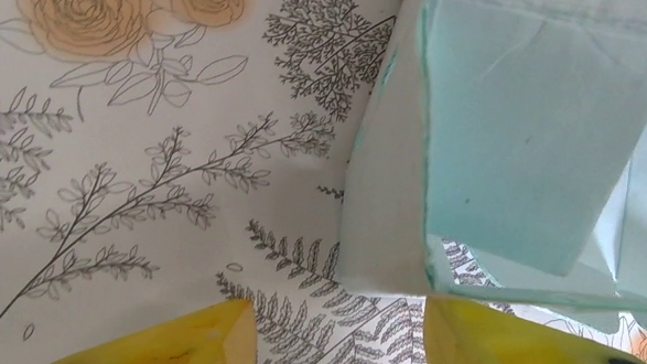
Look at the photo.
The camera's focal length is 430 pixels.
The gripper-frame move from the fingertips to the paper box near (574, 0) is 3.7 cm right, 6.5 cm up and 0.3 cm forward.
